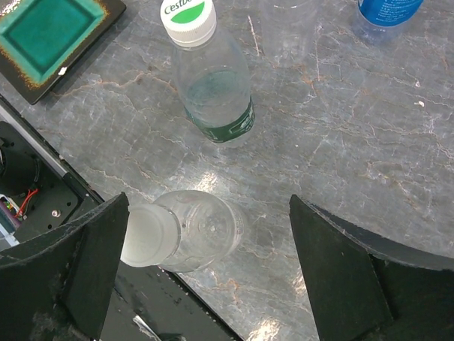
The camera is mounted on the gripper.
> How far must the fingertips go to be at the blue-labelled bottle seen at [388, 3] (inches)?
12 in.
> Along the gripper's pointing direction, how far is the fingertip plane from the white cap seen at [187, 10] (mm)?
95 mm.
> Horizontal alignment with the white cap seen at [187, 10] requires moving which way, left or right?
Left.
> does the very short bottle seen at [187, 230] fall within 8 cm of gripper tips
Yes.
